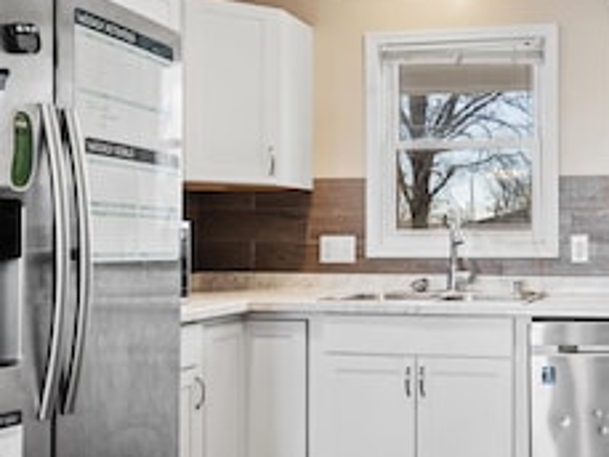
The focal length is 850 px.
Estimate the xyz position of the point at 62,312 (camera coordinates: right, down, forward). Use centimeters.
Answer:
(-53, 19, 214)

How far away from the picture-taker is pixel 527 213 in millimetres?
3703

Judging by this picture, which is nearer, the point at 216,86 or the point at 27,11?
the point at 27,11

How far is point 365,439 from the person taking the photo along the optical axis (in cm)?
334

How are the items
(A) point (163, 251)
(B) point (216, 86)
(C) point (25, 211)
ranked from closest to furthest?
1. (C) point (25, 211)
2. (A) point (163, 251)
3. (B) point (216, 86)

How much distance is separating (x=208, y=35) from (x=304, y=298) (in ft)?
3.84

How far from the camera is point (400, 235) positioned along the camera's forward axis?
3.92 meters

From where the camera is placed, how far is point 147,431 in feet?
8.17

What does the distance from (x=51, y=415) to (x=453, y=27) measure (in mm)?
2458

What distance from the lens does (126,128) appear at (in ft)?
7.91

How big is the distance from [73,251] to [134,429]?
557 millimetres

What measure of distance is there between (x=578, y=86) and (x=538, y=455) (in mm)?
1597

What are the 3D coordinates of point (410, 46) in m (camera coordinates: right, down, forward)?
(0.49, -0.83, 3.90)

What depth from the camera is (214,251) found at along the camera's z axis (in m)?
4.26

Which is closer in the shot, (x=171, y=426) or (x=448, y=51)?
(x=171, y=426)

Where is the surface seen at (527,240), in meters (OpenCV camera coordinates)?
(0.98, 0.05, 3.66)

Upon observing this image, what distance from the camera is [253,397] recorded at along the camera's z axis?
3.52 meters

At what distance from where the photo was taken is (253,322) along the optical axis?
3532 mm

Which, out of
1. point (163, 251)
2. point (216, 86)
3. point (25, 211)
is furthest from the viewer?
point (216, 86)

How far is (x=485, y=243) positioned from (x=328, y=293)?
0.75 m

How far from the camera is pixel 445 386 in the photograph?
10.5 feet

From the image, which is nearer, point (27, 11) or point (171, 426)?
point (27, 11)

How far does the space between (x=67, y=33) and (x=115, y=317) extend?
0.71m
